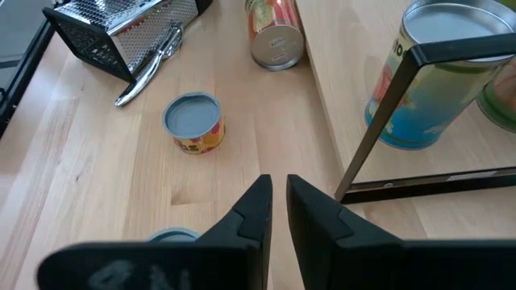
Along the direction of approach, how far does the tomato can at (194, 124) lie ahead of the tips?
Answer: 0.181 m.
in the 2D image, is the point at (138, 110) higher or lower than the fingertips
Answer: Higher.
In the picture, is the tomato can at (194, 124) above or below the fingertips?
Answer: Above.
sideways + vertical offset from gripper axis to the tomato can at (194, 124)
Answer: 0.079 m left, 0.024 m down.
